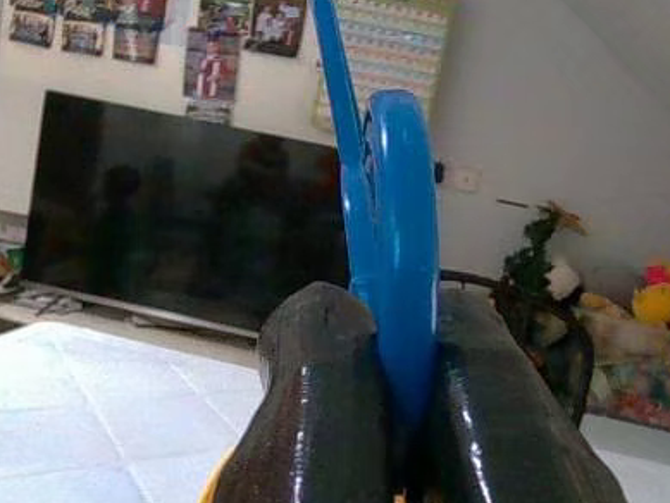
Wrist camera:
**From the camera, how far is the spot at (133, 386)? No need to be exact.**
633 millimeters.

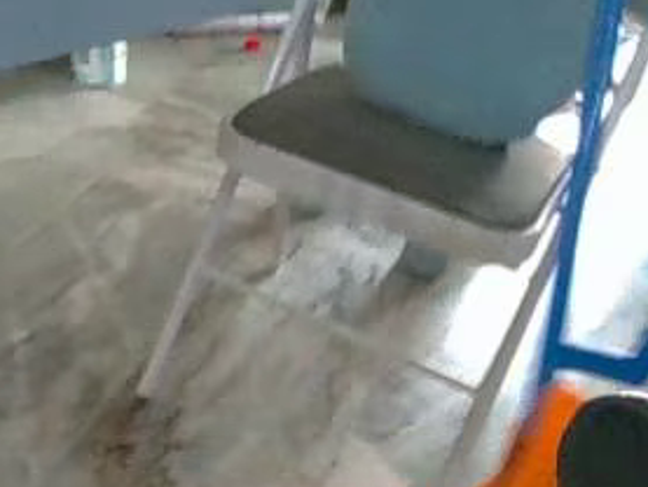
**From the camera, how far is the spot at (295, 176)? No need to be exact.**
1044 millimeters.

